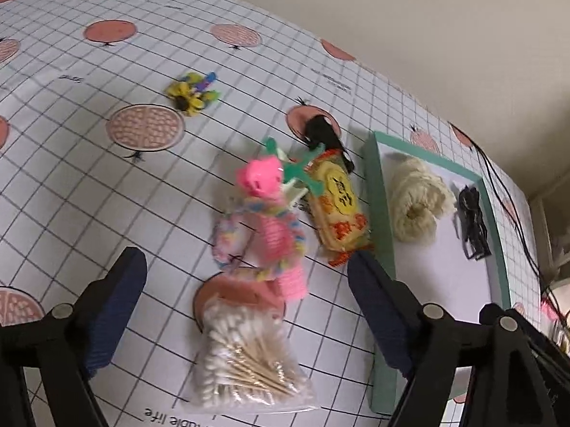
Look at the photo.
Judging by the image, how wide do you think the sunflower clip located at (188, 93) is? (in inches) About 2 in, judging by the image.
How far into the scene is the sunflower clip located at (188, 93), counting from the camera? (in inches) 10 in from the camera.
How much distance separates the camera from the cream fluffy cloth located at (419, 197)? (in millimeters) Approximately 271 mm.
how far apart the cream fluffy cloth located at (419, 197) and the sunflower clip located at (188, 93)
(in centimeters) It's about 25 cm.
